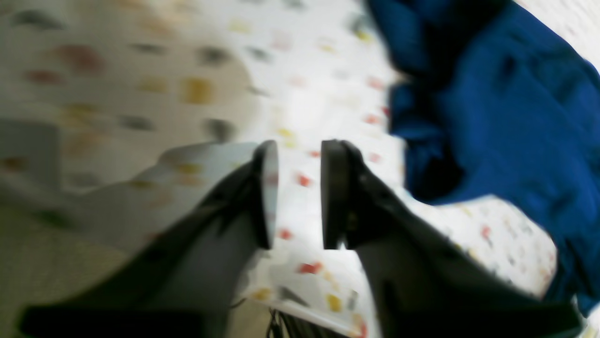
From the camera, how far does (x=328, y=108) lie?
0.554ft

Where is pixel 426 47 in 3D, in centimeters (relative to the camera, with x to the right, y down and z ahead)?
(9.0, -9.2, 18.7)

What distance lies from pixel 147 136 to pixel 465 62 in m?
0.223

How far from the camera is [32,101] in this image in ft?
0.368

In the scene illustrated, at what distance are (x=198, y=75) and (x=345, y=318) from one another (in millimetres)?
186

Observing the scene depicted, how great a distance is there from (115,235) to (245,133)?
8.3 cm

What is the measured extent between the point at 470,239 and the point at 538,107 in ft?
0.450

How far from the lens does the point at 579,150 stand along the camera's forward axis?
256mm

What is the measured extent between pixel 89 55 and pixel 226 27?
0.219ft

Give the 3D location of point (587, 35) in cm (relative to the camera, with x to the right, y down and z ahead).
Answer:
(29.3, -14.1, 25.6)

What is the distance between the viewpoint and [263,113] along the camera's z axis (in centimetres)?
15.4

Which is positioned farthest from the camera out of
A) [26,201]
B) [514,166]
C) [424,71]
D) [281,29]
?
[514,166]

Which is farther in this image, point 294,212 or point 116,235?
point 294,212

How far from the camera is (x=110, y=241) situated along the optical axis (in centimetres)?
12.1

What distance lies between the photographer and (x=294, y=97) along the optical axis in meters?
0.159

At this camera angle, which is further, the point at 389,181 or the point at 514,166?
the point at 514,166

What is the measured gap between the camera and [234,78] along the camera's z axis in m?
0.145

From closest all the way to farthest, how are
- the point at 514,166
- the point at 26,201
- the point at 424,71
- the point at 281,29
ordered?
the point at 26,201 → the point at 281,29 → the point at 424,71 → the point at 514,166

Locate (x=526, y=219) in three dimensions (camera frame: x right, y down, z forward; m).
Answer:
(0.236, 0.051, 0.267)

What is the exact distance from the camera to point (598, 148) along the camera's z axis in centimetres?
27.1

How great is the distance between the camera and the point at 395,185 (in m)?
0.197

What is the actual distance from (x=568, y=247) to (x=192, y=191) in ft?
1.333

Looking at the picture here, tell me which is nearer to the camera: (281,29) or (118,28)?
(118,28)
